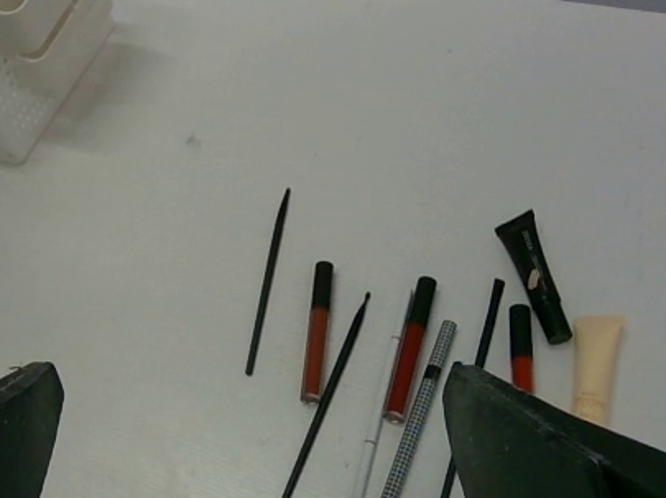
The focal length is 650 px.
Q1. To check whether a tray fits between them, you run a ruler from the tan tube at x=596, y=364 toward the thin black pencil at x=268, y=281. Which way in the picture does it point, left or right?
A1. left

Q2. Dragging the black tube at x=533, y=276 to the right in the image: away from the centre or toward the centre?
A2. away from the centre

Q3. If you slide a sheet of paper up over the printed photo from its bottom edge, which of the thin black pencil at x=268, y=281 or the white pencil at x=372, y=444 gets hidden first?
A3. the white pencil

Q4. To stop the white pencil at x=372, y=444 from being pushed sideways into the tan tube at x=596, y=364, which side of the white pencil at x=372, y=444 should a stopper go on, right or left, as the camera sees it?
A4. right

